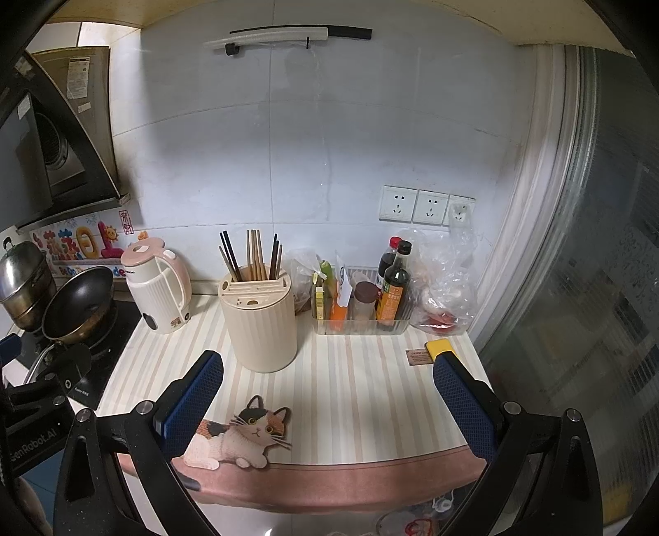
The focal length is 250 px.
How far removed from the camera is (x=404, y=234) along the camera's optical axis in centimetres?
63.5

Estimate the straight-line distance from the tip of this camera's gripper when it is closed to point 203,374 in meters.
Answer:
0.066

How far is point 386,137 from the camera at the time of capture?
48.1cm

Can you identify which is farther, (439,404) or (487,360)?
(487,360)

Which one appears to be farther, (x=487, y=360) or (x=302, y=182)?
(x=487, y=360)

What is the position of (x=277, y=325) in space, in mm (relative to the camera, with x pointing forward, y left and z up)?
(460, 98, -82)

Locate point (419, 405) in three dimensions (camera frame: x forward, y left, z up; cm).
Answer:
(48.4, -19.6, -27.2)

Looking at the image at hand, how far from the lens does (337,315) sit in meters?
0.599

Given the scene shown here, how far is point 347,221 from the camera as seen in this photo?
61.3 cm

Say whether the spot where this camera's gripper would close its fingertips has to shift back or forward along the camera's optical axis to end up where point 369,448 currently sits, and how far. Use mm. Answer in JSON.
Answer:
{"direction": "forward", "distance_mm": 279}

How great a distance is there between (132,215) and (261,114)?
46.7 cm

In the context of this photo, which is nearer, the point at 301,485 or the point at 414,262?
the point at 301,485

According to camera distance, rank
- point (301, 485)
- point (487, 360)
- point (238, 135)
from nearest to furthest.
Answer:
point (301, 485) → point (238, 135) → point (487, 360)

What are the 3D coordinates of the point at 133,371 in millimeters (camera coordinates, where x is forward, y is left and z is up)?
(471, 502, -231)

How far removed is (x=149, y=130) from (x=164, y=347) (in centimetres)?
55.5

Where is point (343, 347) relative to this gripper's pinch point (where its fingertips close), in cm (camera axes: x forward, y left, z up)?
(47.9, -3.0, -12.7)

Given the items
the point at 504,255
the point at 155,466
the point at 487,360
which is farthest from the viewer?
the point at 487,360

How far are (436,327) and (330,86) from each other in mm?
633

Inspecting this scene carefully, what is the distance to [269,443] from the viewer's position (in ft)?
1.332

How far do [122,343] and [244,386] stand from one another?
403 millimetres

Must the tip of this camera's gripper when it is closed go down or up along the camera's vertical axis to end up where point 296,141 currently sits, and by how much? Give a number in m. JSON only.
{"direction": "up", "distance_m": 0.336}

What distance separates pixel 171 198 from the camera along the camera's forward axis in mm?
537

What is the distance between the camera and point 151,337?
0.565 m

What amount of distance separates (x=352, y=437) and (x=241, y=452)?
219 mm

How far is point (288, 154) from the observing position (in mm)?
500

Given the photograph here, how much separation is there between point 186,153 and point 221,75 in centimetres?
20.1

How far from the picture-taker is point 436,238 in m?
0.640
